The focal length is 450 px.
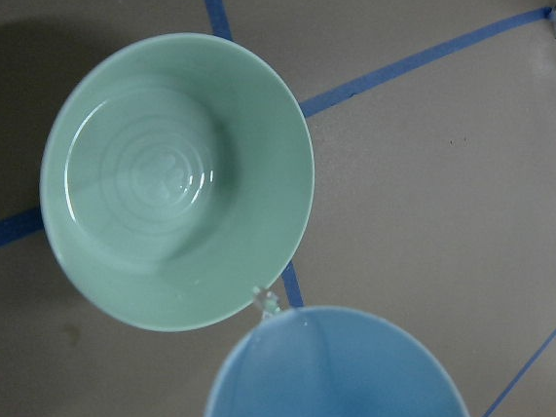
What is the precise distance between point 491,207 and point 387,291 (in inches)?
6.15

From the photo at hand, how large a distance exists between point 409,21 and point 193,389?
27.5cm

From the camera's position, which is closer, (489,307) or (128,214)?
(128,214)

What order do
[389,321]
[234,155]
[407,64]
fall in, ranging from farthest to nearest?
[389,321] → [407,64] → [234,155]

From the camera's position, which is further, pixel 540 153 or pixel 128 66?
pixel 540 153

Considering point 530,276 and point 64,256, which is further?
point 530,276

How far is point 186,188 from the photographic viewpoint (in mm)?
225

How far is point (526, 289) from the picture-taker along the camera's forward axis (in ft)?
1.639

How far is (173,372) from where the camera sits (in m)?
0.240

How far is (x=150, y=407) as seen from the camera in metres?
0.235

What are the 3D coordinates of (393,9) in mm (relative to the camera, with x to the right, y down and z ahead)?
(78, -133, 299)

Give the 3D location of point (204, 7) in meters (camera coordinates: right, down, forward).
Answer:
(-0.035, -0.098, 0.218)

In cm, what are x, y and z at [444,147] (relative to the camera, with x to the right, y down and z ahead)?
(13.4, -4.9, 36.0)

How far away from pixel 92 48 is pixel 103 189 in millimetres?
60

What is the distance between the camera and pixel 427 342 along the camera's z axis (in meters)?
0.392

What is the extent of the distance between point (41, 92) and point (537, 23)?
1.428 ft

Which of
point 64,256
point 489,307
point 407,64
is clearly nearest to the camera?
point 64,256

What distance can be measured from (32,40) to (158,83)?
0.051m

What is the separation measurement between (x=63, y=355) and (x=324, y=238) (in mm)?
162

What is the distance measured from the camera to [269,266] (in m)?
0.219

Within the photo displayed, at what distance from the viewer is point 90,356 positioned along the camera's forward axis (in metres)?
0.211

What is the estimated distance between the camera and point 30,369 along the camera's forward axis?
19.6 centimetres

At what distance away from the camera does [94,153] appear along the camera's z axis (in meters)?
0.197
